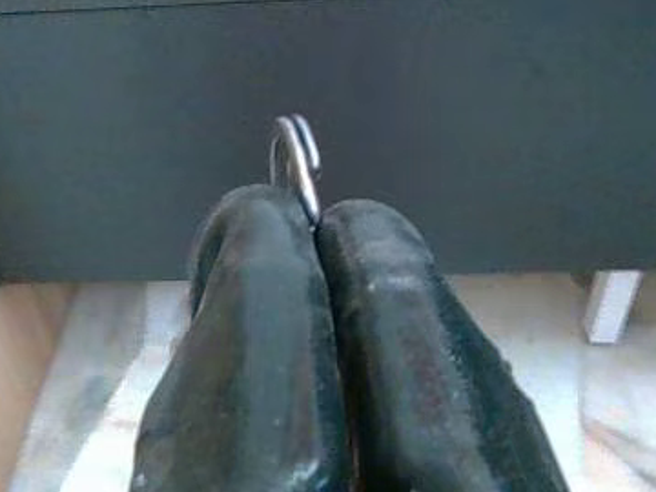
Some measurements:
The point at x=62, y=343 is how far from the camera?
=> 102.7 centimeters
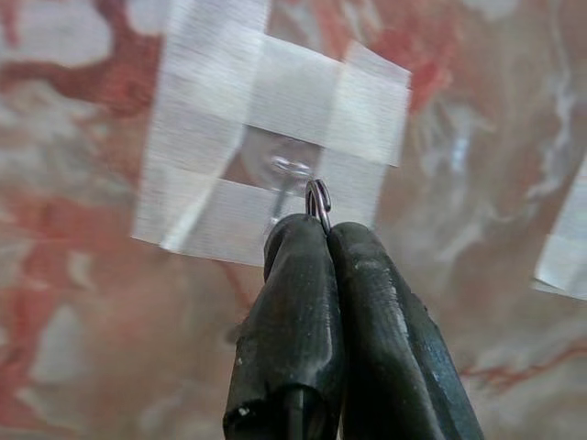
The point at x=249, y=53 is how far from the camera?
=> 14.3 centimeters
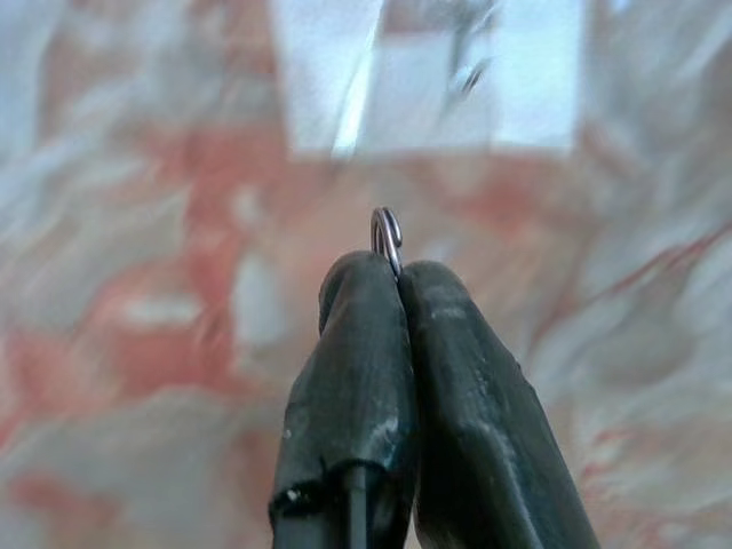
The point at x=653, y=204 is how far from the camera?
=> 19.9 centimeters
